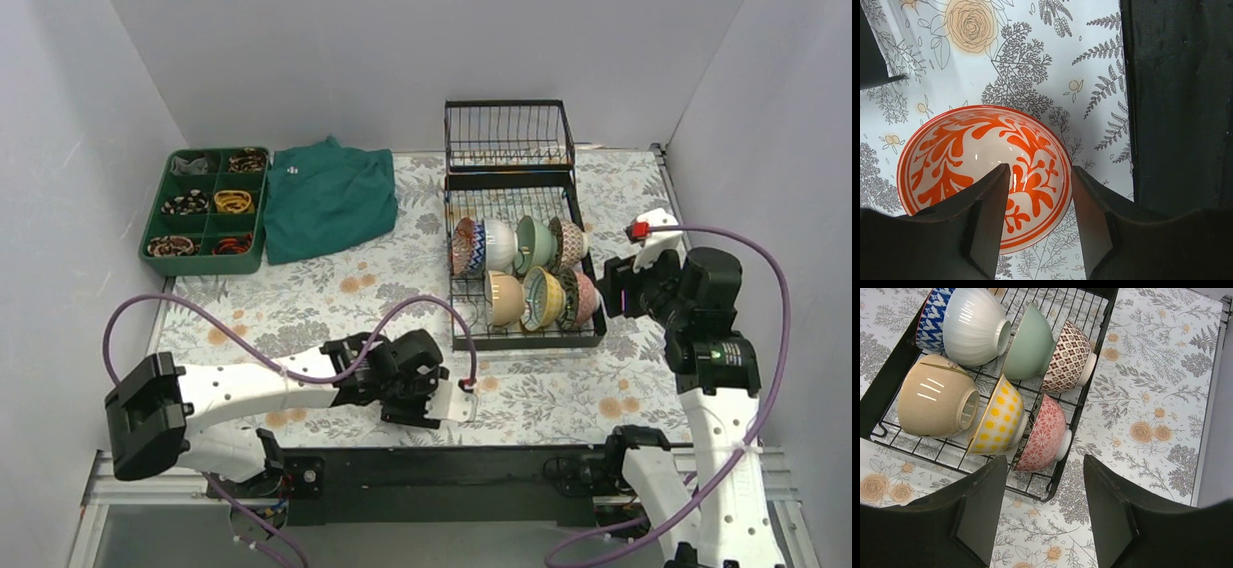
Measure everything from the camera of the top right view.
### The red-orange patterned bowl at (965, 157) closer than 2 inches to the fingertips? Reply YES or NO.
NO.

